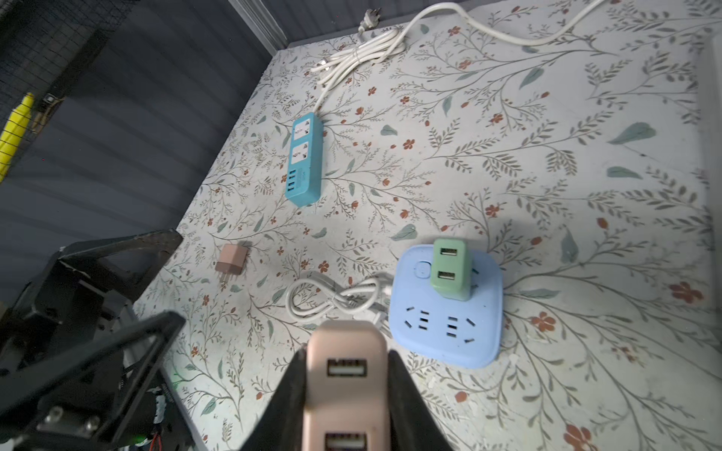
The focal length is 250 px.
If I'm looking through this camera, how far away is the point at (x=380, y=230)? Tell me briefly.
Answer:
From the viewpoint of this photo, the point at (x=380, y=230) is 330 mm away.
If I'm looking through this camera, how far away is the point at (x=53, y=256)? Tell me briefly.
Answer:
From the viewpoint of this photo, the point at (x=53, y=256) is 201 mm away.
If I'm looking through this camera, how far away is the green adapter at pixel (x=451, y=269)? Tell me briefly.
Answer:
From the viewpoint of this photo, the green adapter at pixel (x=451, y=269) is 197 mm away.
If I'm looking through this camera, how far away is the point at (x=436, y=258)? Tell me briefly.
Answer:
From the viewpoint of this photo, the point at (x=436, y=258) is 206 mm away.
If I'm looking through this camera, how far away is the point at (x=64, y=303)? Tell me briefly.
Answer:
From the viewpoint of this photo, the point at (x=64, y=303) is 183 mm away.
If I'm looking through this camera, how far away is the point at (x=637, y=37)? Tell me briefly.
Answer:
From the viewpoint of this photo, the point at (x=637, y=37) is 260 mm away.
